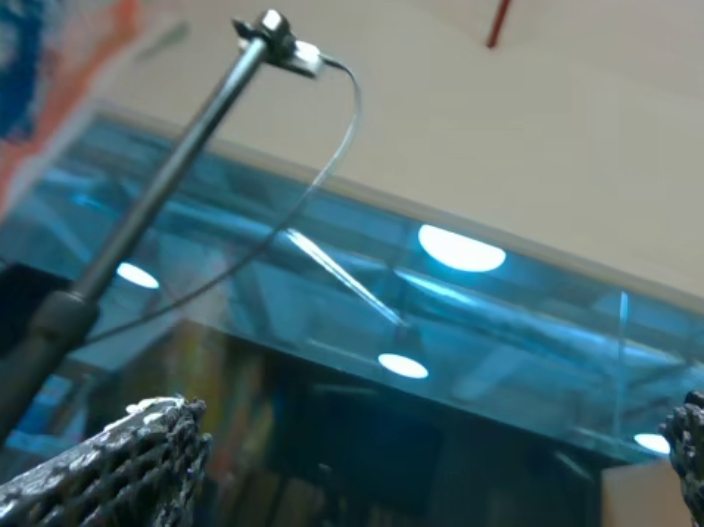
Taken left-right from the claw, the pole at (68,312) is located 238 millimetres left.
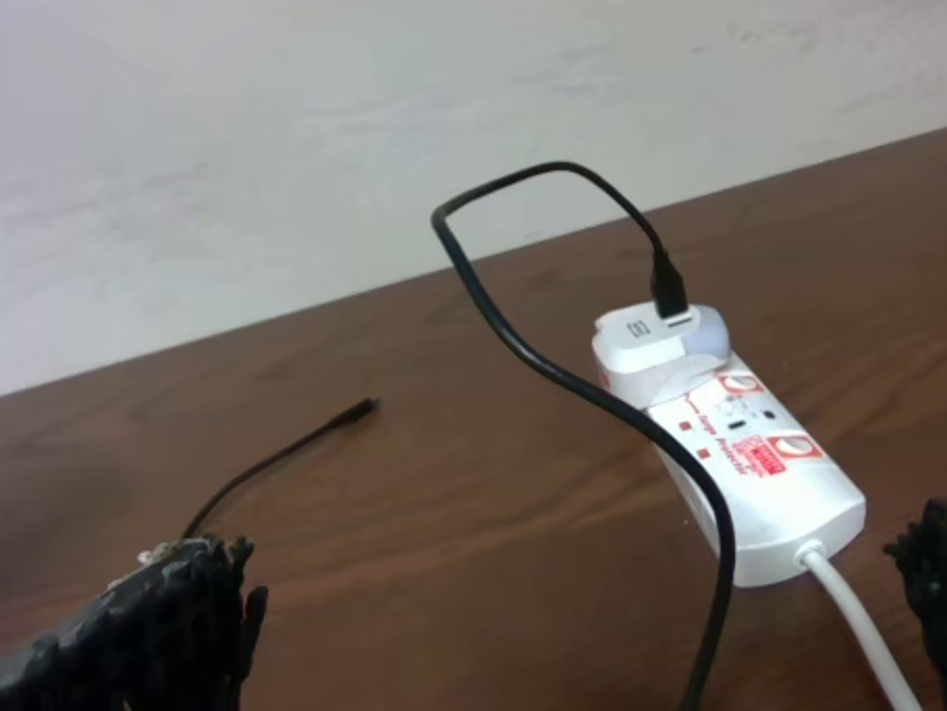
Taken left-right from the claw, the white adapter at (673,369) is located 61 millimetres right.
